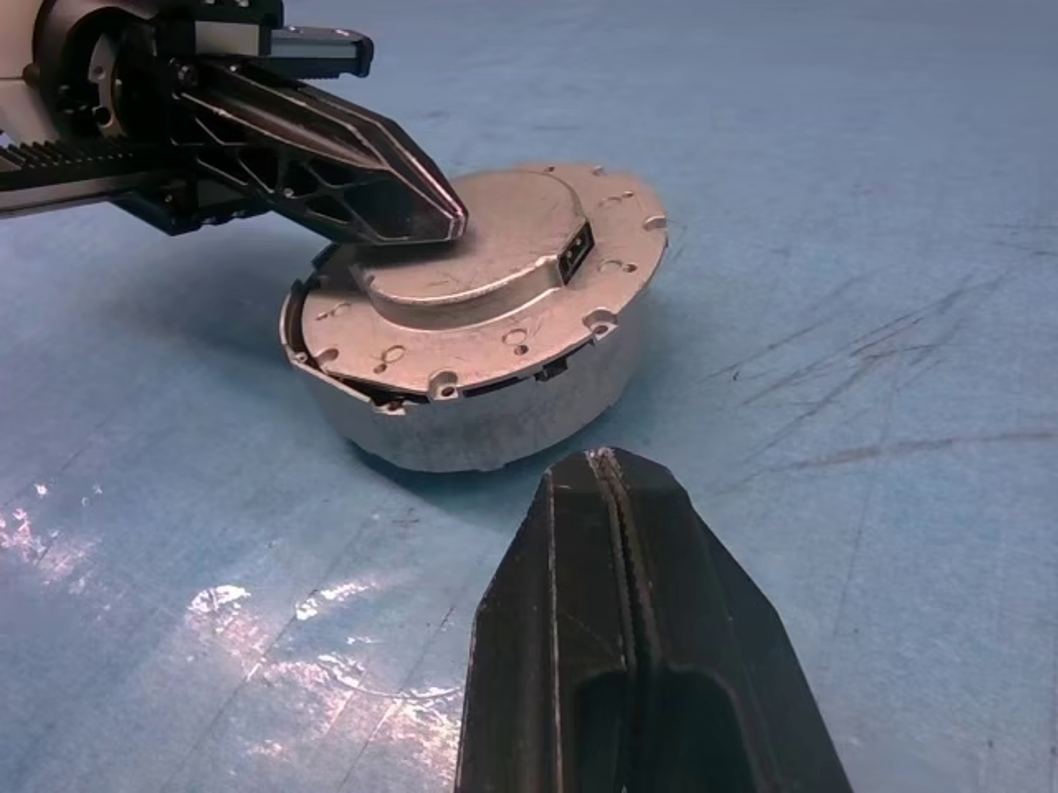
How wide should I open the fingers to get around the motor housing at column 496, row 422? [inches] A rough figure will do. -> approximately 2 inches
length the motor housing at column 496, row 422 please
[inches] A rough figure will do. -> approximately 4 inches
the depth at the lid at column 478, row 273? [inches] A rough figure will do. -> approximately 6 inches
